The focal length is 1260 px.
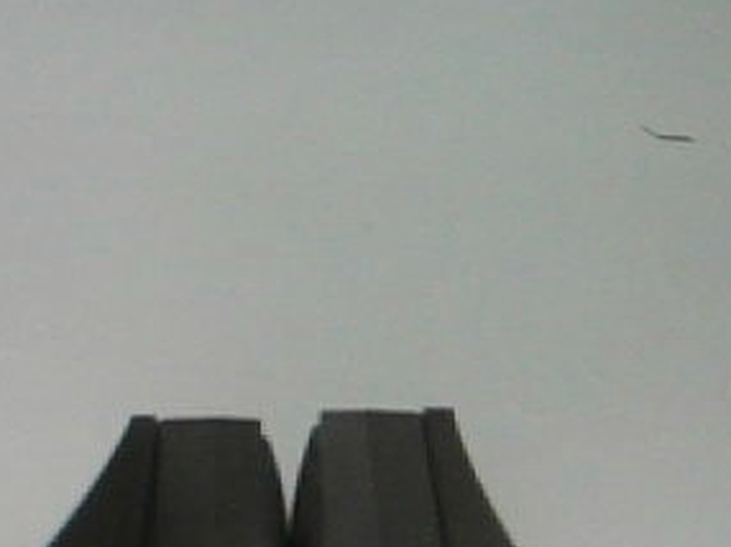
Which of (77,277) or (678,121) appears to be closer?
(77,277)

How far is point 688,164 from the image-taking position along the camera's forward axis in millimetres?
1729

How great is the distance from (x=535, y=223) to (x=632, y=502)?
0.462m

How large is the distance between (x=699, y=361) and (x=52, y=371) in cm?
72.8

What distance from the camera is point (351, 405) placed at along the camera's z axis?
1380 mm

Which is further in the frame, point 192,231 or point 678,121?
point 678,121

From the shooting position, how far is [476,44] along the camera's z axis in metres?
2.016

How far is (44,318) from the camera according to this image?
1.529 m

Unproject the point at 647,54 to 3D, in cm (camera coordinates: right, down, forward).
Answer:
(43.5, -33.9, 196.1)

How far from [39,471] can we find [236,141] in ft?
2.124

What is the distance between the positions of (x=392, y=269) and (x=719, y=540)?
0.514 m

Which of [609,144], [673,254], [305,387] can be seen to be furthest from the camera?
[609,144]

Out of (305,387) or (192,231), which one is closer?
(305,387)

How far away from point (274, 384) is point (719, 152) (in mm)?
728

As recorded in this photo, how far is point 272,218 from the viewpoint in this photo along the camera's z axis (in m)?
1.672

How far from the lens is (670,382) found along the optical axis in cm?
140.6

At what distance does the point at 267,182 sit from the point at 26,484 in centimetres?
58.3

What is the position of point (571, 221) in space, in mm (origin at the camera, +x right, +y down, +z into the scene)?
(264, -69, 1640)

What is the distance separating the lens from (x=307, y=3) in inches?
84.68

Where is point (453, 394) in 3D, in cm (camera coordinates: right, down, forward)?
(9.6, 13.2, 140.1)

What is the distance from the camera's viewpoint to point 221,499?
12.5cm

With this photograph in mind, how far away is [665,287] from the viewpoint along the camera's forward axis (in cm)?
153.1

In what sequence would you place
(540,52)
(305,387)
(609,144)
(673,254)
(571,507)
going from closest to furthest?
(571,507)
(305,387)
(673,254)
(609,144)
(540,52)
